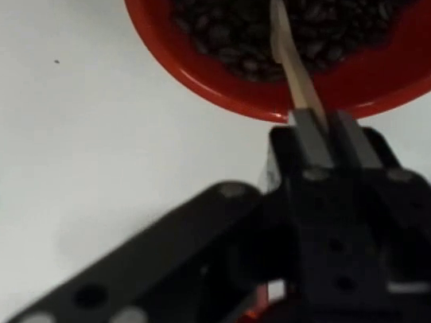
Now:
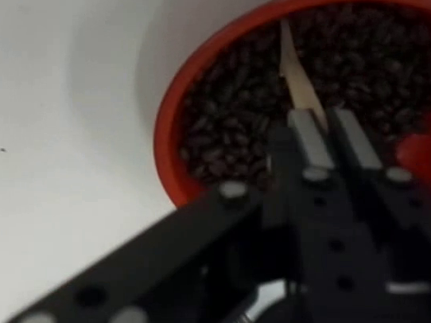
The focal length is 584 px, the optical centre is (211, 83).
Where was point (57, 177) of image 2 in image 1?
[108, 92]
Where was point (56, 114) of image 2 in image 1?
[110, 24]
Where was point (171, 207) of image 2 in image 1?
[221, 126]
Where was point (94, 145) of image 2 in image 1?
[147, 58]
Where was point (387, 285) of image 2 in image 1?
on the gripper
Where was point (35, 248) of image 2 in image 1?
[83, 166]
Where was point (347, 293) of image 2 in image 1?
on the gripper
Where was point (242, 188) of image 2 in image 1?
on the gripper
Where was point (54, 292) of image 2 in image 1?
on the gripper
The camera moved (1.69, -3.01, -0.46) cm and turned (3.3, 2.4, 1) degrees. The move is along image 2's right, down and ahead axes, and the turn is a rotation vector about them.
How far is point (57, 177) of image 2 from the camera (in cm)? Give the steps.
In image 1: (108, 92)
Lens distortion: small
Corrected for the turn = (108, 92) rotated by (-3.3, -2.4, -1) degrees = (83, 128)
Shift in y = 128 - 177 = -49 px
Pixels from centre = 128 - 83 = 45 px
Depth = (focal length × move down - pixels from centre × move ahead) / shift = (584 × (-3.01) - 45 × (-0.46)) / (-49) = (-1757.84 - (-20.7)) / (-49) = -1737.14 / (-49) = 35.5 cm
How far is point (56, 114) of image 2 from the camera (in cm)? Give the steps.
In image 1: (110, 24)
Lens distortion: small
Corrected for the turn = (110, 24) rotated by (-3.3, -2.4, -1) degrees = (84, 59)
Shift in y = 59 - 114 = -55 px
Pixels from centre = 59 - 83 = -24 px
Depth = (focal length × move down - pixels from centre × move ahead) / shift = (584 × (-3.01) - (-24) × (-0.46)) / (-55) = (-1757.84 - 11.04) / (-55) = -1768.88 / (-55) = 32.2 cm
